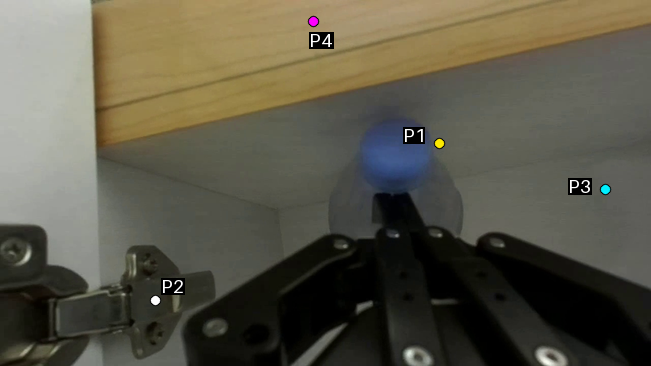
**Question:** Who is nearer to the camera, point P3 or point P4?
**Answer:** point P4

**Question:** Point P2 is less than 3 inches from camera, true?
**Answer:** no

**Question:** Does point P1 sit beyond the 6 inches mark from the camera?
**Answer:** yes

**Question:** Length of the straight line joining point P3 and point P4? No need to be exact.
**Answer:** around 15 inches

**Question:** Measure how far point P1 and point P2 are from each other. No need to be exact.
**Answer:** around 7 inches

